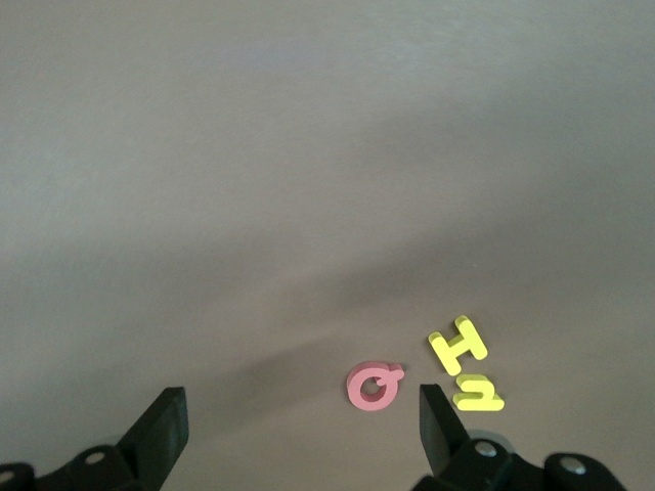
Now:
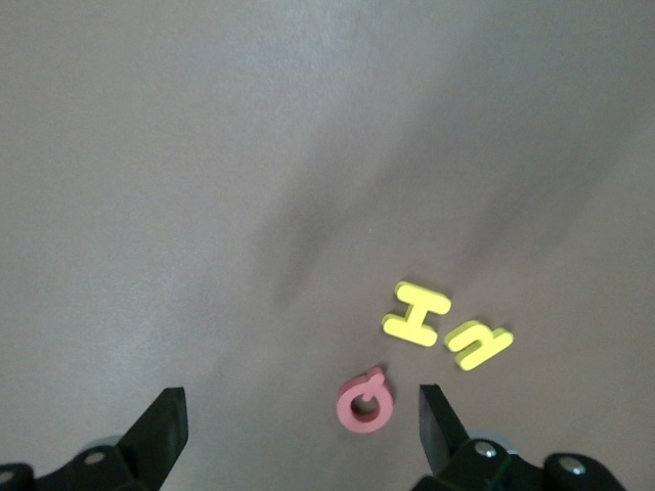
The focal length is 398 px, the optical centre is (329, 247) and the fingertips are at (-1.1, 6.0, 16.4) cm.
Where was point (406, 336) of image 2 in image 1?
[442, 357]
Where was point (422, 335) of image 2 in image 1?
[452, 363]
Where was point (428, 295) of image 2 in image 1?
[479, 338]
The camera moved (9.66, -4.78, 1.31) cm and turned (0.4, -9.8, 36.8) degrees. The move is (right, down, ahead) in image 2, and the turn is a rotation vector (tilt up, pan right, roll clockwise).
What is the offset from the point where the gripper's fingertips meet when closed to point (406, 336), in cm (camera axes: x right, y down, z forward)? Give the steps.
Match in image 1: (442, 357)
Lens distortion: small
Without the rotation = (442, 357) rotated by (-0.4, 9.8, -36.8) degrees = (565, 249)
Parallax in x = 565 − 406 = 159 px
Pixels from centre = 565 − 329 = 236 px
Depth = (focal length × move right − pixels from centre × move ahead) / parallax = (398 × 9.66 − 236 × 1.31) / 159 = (3844.68 − 309.16) / 159 = 3535.52 / 159 = 22.2 cm
Right of the camera = (x − centre x) × depth / focal length = (406 − 329) × 22.2 / 398 = 4.3 cm
Down from the camera = (y − centre y) × depth / focal length = (336 − 247) × 22.2 / 398 = 5.0 cm
Offset = (right, down, depth) − fingertips = (4.3, 5.0, 22.2) − (-1.1, 6.0, 16.4) = (5.4, -1.0, 5.8) cm
Is that point where the fingertips would close? no
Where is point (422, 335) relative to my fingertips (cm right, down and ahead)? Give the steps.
Match in image 1: (452, 363)
Lens distortion: small
Without the rotation = (452, 363) rotated by (-0.4, 9.8, -36.8) degrees = (579, 248)
Parallax in x = 579 − 422 = 157 px
Pixels from centre = 579 − 329 = 250 px
Depth = (focal length × move right − pixels from centre × move ahead) / parallax = (398 × 9.66 − 250 × 1.31) / 157 = (3844.68 − 327.5) / 157 = 3517.18 / 157 = 22.4 cm
Right of the camera = (x − centre x) × depth / focal length = (422 − 329) × 22.4 / 398 = 5.2 cm
Down from the camera = (y − centre y) × depth / focal length = (335 − 247) × 22.4 / 398 = 5.0 cm
Offset = (right, down, depth) − fingertips = (5.2, 5.0, 22.4) − (-1.1, 6.0, 16.4) = (6.3, -1.0, 6.0) cm
Is that point where the fingertips would close? no
